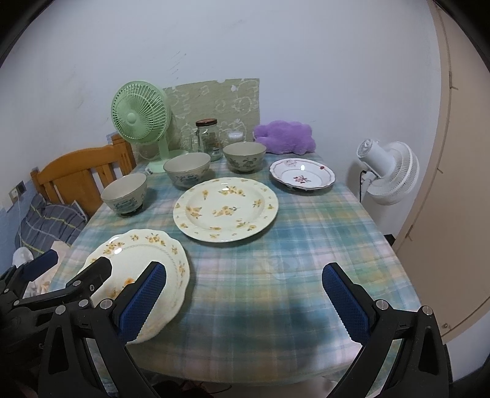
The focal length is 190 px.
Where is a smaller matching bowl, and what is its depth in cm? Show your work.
Location: (244, 156)
Edge pixels: (225, 156), (263, 156)
Size in pixels = 263 - 225 = 38 px
True size ~ 10.0 cm
Distance = focal length * true size / size in pixels = 190 * 10.0 / 38 = 50.0 cm
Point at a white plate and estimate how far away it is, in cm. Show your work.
Location: (230, 209)
Edge pixels: (174, 209), (277, 209)
Size in pixels = 277 - 174 = 103 px
True size ~ 19.9 cm
Distance = focal length * true size / size in pixels = 190 * 19.9 / 103 = 36.7 cm
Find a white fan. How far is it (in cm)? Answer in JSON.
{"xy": [392, 176], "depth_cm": 54.4}
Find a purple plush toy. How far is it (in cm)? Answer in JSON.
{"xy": [281, 137], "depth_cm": 61.2}
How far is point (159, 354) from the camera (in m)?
0.166
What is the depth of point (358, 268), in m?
0.257
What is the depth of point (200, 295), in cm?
24.3
